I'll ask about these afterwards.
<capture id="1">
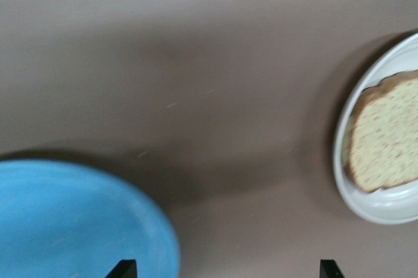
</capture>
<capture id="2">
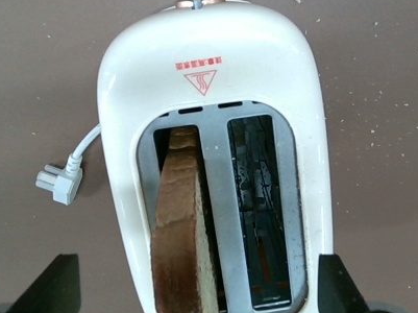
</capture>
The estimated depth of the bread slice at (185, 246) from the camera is 7in.
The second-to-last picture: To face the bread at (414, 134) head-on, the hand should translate 7in right and 3in up.
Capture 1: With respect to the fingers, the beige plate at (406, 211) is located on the right.
